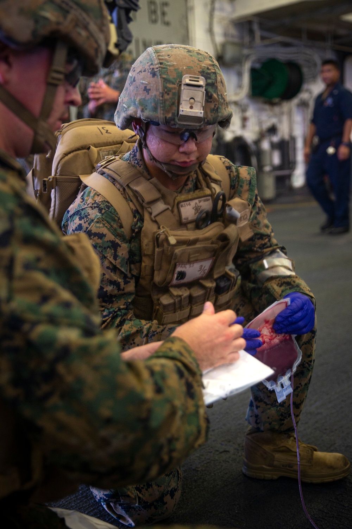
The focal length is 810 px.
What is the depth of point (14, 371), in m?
1.165
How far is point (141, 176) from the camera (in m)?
1.903
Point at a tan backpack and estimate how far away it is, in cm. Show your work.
Pixel: (77, 165)
Opposite edges: (38, 201), (117, 127)
Size in the image = sqrt((117 - 38)**2 + (201 - 127)**2) = 108 px
Physical size ~ 28.0 cm
Depth = focal length * physical size / size in the image = 810 * 28.0 / 108 = 210.0 cm
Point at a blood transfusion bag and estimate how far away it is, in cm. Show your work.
Pixel: (276, 349)
Opposite edges: (270, 306), (285, 398)
Size in the image = sqrt((285 - 270)**2 + (398 - 306)**2) = 93 px
Physical size ~ 21.6 cm
Depth = focal length * physical size / size in the image = 810 * 21.6 / 93 = 188.1 cm
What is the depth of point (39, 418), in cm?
117.1
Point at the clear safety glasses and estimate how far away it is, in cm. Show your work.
Pixel: (182, 134)
Opposite edges: (152, 133), (213, 134)
Size in the image = sqrt((213 - 152)**2 + (134 - 133)**2) = 61 px
Physical size ~ 14.1 cm
Depth = focal length * physical size / size in the image = 810 * 14.1 / 61 = 187.2 cm
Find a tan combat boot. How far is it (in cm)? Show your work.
Pixel: (284, 459)
Opposite edges: (244, 449), (350, 469)
Size in the image = sqrt((350 - 244)**2 + (469 - 449)**2) = 108 px
Physical size ~ 26.9 cm
Depth = focal length * physical size / size in the image = 810 * 26.9 / 108 = 201.8 cm
